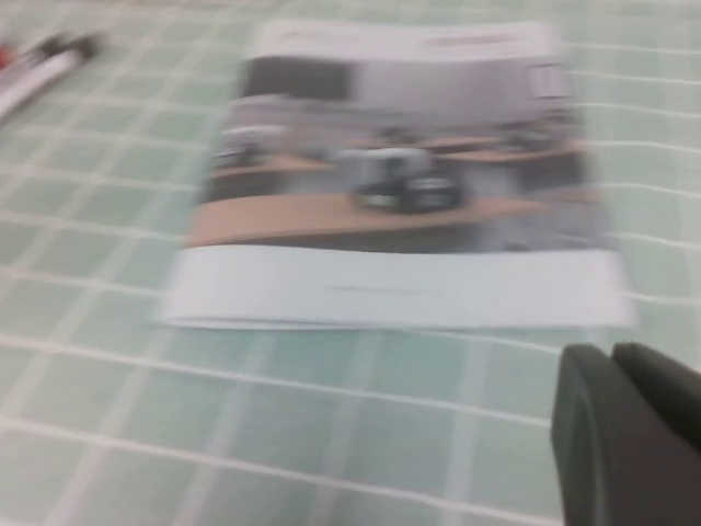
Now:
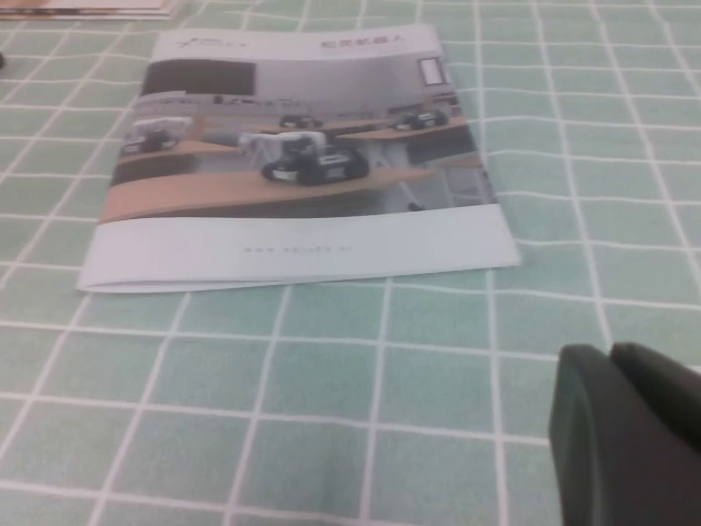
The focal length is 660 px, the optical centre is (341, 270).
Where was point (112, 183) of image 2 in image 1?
[200, 199]
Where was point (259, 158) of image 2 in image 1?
[354, 178]
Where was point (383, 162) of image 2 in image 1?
[486, 190]
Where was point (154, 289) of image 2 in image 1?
[234, 323]
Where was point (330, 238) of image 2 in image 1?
[421, 278]
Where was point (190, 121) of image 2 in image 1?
[286, 130]
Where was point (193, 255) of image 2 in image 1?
[275, 288]
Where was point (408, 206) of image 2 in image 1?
[509, 245]
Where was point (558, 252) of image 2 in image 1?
[680, 317]
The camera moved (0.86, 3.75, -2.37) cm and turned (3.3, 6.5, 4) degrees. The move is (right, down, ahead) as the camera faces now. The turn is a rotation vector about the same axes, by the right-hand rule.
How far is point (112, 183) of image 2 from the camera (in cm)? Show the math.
In image 1: (200, 199)
Lens distortion: small
With the camera's turn undone = (200, 199) rotated by (-3.3, -6.5, -4) degrees = (117, 249)
Disparity in y = 249 - 183 = 66 px
Pixels from centre = 249 - 270 = -21 px
Depth = (focal length * move down - pixels from centre * move ahead) / disparity = (660 * 3.75 - (-21) * (-2.37)) / 66 = (2475 - 49.77) / 66 = 2425.23 / 66 = 36.7 cm
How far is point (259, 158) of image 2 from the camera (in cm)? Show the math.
In image 1: (354, 178)
Lens distortion: small
With the camera's turn undone = (354, 178) rotated by (-3.3, -6.5, -4) degrees = (274, 218)
Disparity in y = 218 - 158 = 60 px
Pixels from centre = 218 - 270 = -52 px
Depth = (focal length * move down - pixels from centre * move ahead) / disparity = (660 * 3.75 - (-52) * (-2.37)) / 60 = (2475 - 123.24) / 60 = 2351.76 / 60 = 39.2 cm
